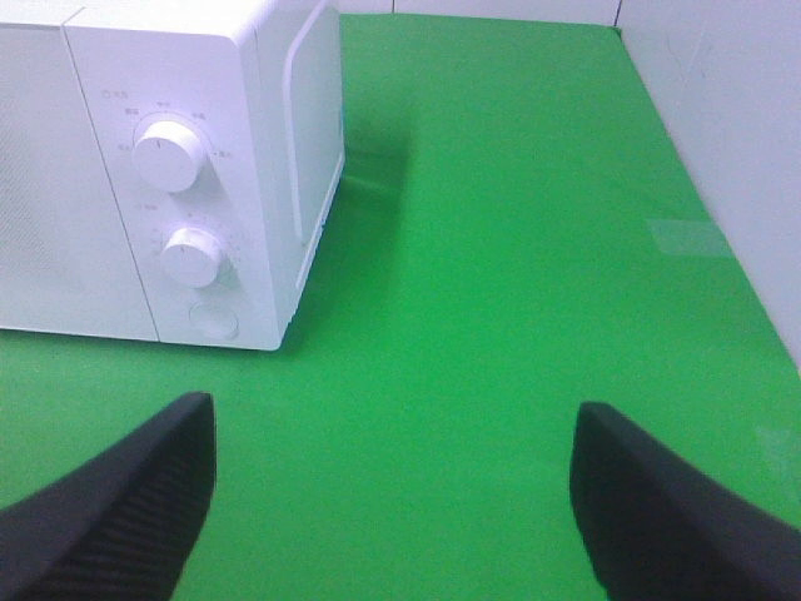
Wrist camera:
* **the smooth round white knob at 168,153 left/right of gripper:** left
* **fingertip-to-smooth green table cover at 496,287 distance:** 44 cm
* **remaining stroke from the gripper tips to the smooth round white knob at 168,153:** 25 cm
